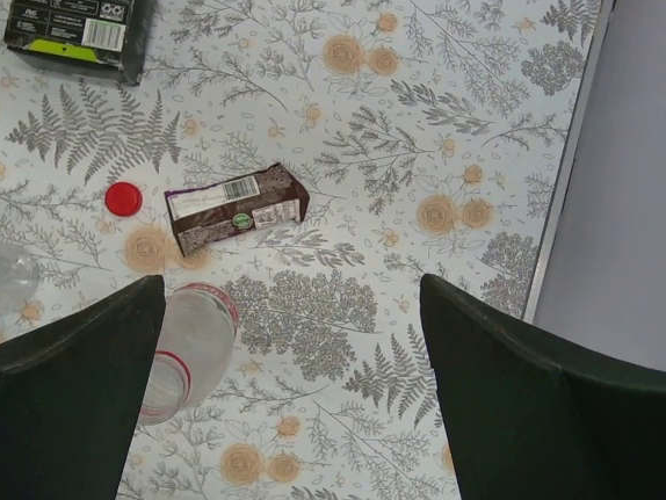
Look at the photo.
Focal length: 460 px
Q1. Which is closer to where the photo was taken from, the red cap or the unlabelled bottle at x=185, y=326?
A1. unlabelled bottle

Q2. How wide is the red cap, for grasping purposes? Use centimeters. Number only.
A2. 3

